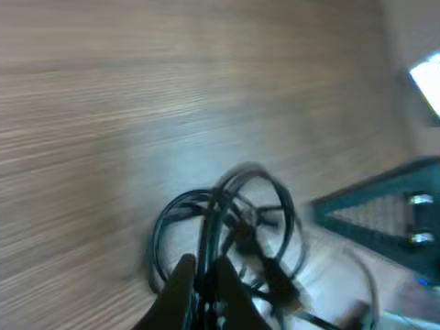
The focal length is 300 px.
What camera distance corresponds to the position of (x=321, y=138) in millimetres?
452

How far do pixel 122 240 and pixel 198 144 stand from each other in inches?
4.67

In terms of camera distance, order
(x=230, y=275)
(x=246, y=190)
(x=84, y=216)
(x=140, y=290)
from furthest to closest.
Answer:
(x=246, y=190), (x=140, y=290), (x=84, y=216), (x=230, y=275)

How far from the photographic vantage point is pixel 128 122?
0.256 meters

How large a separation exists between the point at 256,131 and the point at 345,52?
0.298m

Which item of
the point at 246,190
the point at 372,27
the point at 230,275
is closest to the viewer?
the point at 230,275

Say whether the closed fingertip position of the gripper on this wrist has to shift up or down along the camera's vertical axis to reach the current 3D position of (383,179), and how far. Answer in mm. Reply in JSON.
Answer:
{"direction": "up", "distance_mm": 25}

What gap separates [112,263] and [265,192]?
0.635 ft

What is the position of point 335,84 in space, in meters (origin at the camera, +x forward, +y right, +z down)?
(0.499, 0.192, -0.133)

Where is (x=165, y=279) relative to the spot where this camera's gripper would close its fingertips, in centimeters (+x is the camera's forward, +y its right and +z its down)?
(16.6, -4.4, 6.7)

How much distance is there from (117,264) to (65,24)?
0.196 meters

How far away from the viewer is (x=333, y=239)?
0.443m

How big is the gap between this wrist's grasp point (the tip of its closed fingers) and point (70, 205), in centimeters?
16.3

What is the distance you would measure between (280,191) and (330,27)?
32.1cm

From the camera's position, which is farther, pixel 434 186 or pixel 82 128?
pixel 82 128

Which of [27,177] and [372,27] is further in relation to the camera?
[372,27]

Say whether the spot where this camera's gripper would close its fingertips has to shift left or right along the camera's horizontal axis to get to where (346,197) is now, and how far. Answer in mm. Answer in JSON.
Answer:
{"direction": "right", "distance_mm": 82}

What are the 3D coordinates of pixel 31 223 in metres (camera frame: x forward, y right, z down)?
(0.200, -0.131, 0.041)

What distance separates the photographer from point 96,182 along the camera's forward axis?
0.762ft

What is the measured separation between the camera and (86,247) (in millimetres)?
222

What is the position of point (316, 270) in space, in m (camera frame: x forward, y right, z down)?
(0.409, 0.131, 0.144)

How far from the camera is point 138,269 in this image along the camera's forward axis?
246mm

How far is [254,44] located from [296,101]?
0.330 ft

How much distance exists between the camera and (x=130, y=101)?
10.20 inches

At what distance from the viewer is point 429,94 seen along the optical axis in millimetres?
173

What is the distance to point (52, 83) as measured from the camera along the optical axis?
0.219 m

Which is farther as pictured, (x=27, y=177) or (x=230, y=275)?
(x=27, y=177)
